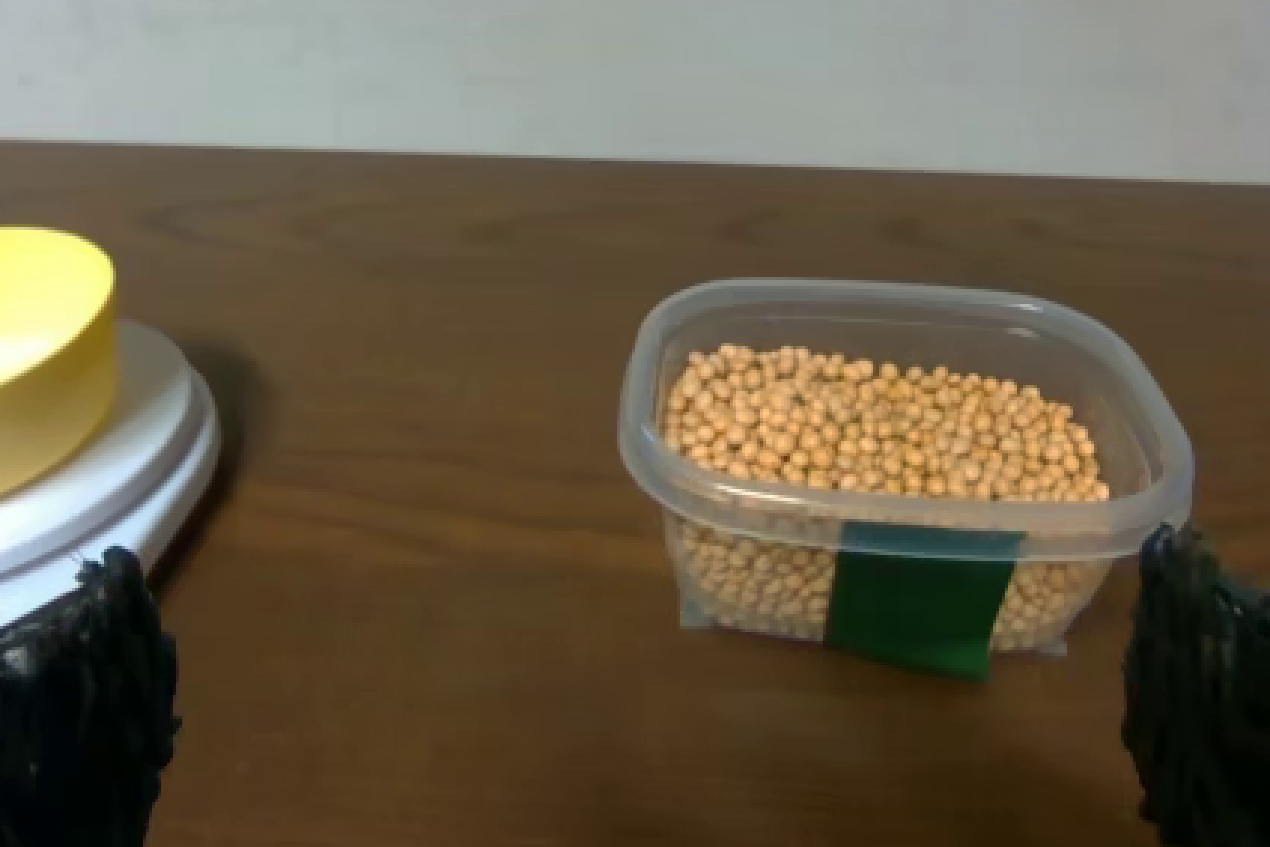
Query: Teleop here, how wide is the tub seen at (x=907, y=597) so I can set the jaws, in mm? Roughly is fine. Reply in plain English.
Result: Roughly 155 millimetres.
